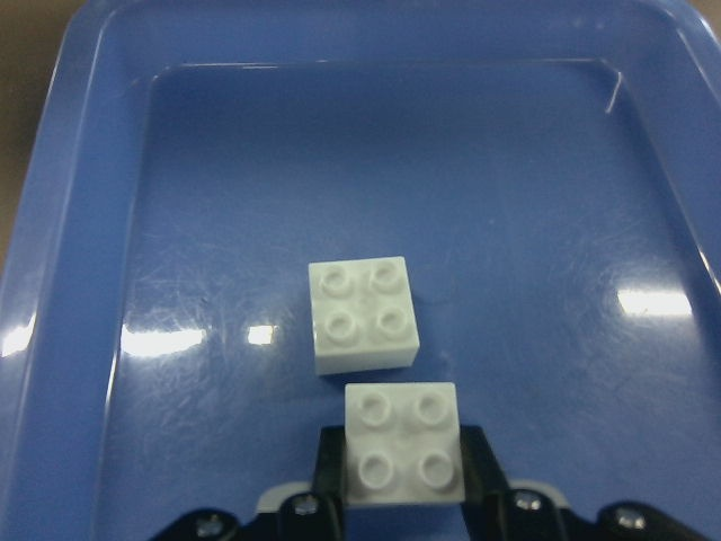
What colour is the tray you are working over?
The tray is blue.

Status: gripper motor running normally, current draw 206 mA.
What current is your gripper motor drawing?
It's drawing 206 mA.

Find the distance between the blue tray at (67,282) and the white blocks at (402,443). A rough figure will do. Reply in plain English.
It comes to 4 inches.

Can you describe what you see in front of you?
I see a shallow tray with a scratched, shiny surface that reflects some bright lights. Two toy building blocks with studs on top are in view, one held between my gripper's fingers and the other resting in the tray just beyond it.

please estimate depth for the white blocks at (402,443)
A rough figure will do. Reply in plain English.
The white blocks at (402,443) sits about 6 inches away.

